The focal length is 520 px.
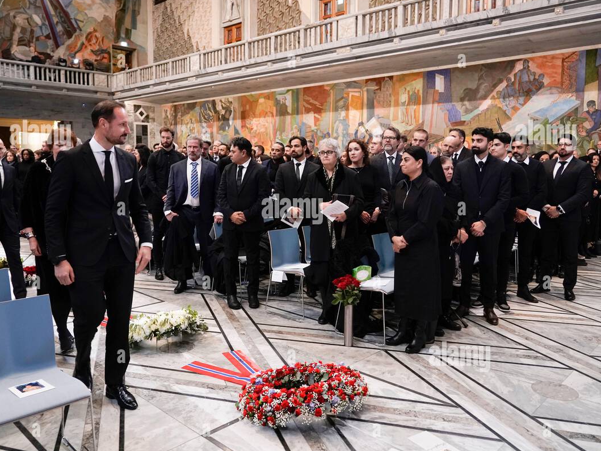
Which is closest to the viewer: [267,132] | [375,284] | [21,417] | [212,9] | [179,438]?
[21,417]

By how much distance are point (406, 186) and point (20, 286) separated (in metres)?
4.13

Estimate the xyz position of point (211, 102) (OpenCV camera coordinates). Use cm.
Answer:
(-328, -454, 1911)

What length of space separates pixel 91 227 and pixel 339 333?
2.74 meters

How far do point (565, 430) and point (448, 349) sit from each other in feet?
4.78

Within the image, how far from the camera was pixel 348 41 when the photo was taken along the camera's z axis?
1285cm

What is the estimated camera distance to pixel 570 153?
21.8 ft

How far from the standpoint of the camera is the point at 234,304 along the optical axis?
576cm

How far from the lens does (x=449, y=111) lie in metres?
12.4

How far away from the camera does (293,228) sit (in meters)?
6.11

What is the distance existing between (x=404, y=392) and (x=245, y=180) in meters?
3.05

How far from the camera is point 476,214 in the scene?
17.5ft

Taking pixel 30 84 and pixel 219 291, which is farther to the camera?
pixel 30 84

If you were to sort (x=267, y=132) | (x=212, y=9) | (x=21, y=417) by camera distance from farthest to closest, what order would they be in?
1. (x=212, y=9)
2. (x=267, y=132)
3. (x=21, y=417)

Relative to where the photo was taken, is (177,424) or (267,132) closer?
(177,424)

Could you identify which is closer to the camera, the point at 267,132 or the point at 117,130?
the point at 117,130

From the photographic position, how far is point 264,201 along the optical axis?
19.0ft

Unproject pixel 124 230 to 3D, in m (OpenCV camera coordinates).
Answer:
(-1.08, 0.03, 3.14)

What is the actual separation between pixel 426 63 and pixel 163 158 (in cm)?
779

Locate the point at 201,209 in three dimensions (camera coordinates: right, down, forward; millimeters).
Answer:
(-1231, -193, 6400)

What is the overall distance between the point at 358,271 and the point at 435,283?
2.33 ft

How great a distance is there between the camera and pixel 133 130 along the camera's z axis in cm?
2065

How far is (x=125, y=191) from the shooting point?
10.4 feet
